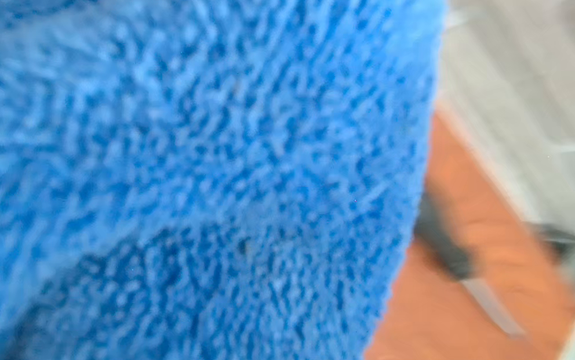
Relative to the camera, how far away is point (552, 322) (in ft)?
1.127

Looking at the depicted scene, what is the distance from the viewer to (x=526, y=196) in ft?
1.166

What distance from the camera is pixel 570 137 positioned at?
0.977 ft

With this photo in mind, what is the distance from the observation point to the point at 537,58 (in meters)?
0.258

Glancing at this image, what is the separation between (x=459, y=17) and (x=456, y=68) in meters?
0.037

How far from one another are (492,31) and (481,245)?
0.438 feet

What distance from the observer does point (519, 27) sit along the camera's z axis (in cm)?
24.6

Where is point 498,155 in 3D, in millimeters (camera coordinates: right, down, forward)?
(153, -19, 328)

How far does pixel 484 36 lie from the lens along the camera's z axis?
0.259 metres

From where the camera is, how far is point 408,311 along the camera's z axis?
10.58 inches

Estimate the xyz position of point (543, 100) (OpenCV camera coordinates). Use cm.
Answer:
(15.8, -4.9, 28.1)

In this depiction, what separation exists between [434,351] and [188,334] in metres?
0.261

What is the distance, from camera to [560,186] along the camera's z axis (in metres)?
0.335
